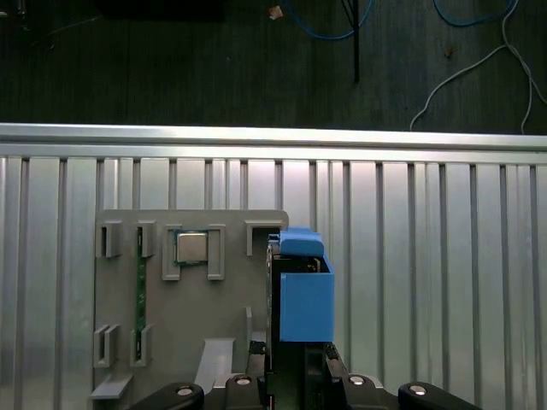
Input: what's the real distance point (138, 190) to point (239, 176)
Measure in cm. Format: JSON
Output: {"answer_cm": 11.3}
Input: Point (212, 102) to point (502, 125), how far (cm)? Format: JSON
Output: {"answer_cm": 111.8}
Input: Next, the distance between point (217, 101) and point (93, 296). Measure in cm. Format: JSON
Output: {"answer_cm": 96.9}
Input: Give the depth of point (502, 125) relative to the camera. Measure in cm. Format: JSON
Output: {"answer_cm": 130.2}
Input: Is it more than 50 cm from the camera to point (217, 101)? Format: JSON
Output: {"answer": true}
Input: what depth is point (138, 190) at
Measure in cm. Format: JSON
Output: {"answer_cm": 37.2}
